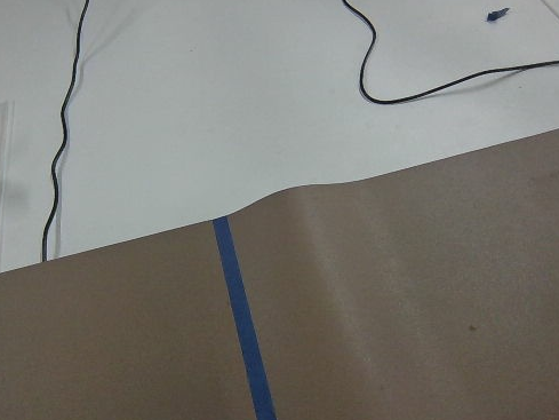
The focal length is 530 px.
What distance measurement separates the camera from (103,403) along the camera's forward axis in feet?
0.944

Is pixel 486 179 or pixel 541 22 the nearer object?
pixel 486 179

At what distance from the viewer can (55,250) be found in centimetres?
47.4

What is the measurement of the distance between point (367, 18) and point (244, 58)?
0.154 metres

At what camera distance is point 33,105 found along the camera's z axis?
0.592 metres

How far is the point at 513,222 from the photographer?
331mm

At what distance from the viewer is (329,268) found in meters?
0.323

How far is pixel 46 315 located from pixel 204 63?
0.373 meters

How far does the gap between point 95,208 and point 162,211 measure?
67mm

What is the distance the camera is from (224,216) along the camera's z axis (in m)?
0.350

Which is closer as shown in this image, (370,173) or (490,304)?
(490,304)

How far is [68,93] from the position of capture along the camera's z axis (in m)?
0.601

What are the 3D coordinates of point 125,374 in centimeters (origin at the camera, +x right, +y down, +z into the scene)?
(-8.7, 9.3, 29.6)

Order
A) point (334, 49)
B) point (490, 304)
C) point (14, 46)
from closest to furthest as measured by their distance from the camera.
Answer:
point (490, 304) → point (334, 49) → point (14, 46)

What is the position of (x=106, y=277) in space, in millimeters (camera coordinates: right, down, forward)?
(-110, 43, 333)

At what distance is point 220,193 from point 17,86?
12.03 inches

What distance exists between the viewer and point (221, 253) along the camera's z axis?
0.336 metres

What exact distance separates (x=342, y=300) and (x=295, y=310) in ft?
0.092

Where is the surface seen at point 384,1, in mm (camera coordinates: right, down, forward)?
(126, -249, 646)

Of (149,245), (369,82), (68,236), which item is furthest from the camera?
(369,82)

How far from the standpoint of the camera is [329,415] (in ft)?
0.898

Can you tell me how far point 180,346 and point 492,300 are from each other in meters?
0.179

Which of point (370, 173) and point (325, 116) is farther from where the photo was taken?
point (325, 116)
